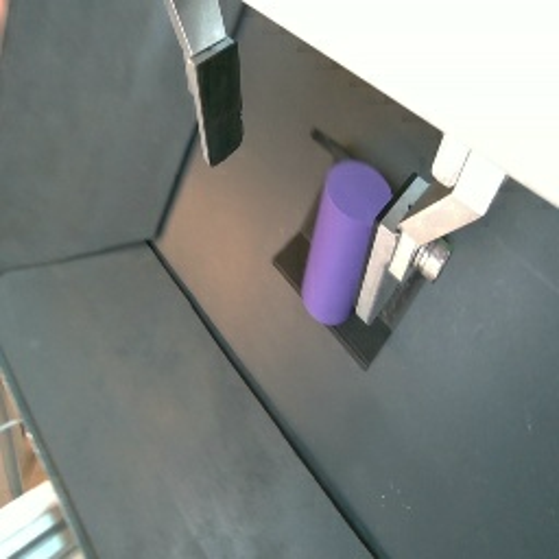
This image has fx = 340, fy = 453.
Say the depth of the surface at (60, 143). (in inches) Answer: 16 inches or so.
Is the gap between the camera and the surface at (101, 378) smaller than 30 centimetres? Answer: No
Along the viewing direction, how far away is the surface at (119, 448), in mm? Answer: Somewhere near 374 millimetres.
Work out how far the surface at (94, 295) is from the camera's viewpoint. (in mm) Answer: Maybe 442 millimetres.
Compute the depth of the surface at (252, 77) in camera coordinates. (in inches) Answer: I'd estimate 15 inches.
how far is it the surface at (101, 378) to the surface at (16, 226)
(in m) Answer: About 0.20 metres, straight-line.
